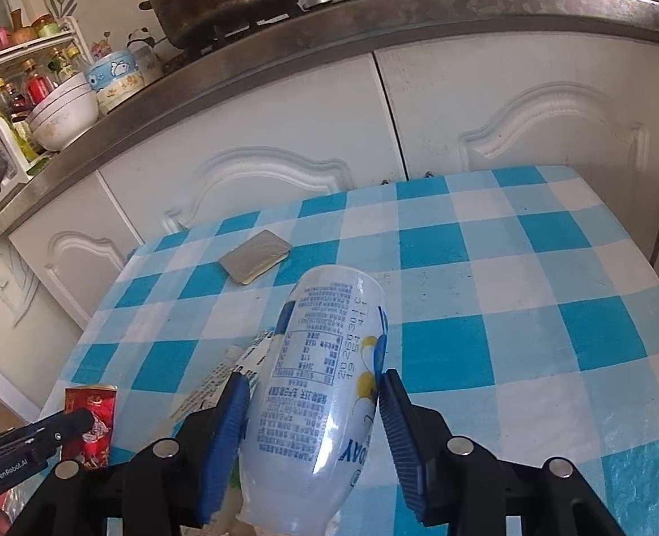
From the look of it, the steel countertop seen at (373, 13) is 10.2 in from the camera.
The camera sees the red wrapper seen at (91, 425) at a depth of 7.7 in.
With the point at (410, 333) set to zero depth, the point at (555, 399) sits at -2.7 in.
